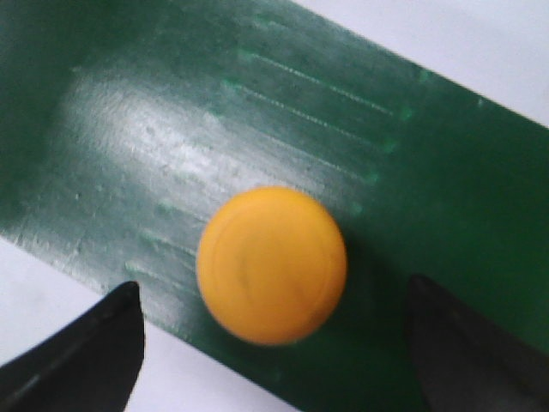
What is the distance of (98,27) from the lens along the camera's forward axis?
189 mm

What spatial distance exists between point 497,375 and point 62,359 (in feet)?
0.25

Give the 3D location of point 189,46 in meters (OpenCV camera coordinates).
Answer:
(-0.036, -0.065, 0.186)

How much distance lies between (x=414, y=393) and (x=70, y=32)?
0.21 m

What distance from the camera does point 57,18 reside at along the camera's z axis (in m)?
0.19

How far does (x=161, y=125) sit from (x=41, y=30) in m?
0.07

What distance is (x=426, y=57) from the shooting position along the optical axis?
25.1cm

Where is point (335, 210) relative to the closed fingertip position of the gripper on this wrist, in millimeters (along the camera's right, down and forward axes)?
(24, -26, 62)

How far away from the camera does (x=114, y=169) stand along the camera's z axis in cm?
18.5

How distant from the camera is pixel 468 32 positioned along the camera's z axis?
25.2 cm

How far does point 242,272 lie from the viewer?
11.4 centimetres

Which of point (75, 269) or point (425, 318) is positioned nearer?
point (425, 318)

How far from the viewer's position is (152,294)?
0.590ft

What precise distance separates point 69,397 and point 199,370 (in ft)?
0.59

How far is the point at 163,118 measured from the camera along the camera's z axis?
0.607 ft

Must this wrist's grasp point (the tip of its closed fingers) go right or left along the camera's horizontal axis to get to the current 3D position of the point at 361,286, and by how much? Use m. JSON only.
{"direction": "right", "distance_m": 0.034}

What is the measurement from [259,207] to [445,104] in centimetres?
10.7

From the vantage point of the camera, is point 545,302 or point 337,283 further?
point 545,302

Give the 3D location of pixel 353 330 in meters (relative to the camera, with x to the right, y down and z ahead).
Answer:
(0.034, 0.056, 0.175)

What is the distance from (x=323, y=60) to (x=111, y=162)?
0.10 m

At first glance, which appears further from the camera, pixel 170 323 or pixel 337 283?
pixel 170 323

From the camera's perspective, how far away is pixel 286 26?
0.605ft

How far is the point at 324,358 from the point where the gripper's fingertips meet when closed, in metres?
0.07

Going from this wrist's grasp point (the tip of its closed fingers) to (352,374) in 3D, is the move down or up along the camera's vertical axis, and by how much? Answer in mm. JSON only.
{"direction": "down", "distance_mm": 41}

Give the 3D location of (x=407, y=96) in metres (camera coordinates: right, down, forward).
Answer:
(0.057, -0.042, 0.180)
